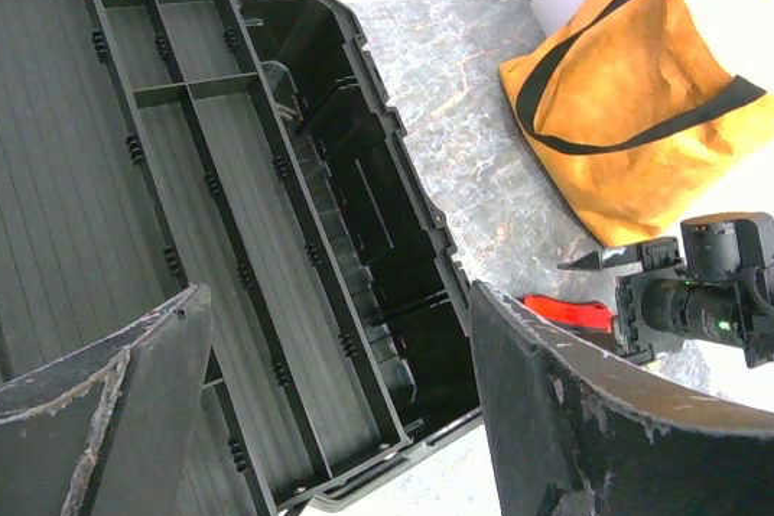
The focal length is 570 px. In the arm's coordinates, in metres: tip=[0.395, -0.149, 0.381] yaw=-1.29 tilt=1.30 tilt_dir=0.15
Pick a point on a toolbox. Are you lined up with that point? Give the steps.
Toolbox: pixel (104, 142)
Where the gripper would land, going straight down: (194, 384)
Offset right in the image ≈ -0.066 m
Offset up in the image ≈ 0.131 m
Image right, in the arm's axes = (cos(yaw), sin(yaw)) = (cos(-1.29), sin(-1.29)) = (0.277, -0.961)
Image up, in the arm's axes = (-sin(yaw), cos(yaw)) = (0.961, 0.277)
Move = offset right × image right + offset up × image up = -0.066 × (0.277, -0.961) + 0.131 × (0.961, 0.277) = (0.108, 0.100) m
Goal = tip + move = (0.395, -0.149) + (0.108, 0.100) = (0.503, -0.049) m
Distance to move = √(0.108² + 0.100²) = 0.147 m
Lined up (within 0.02 m)? 0.147 ≥ 0.02, so no
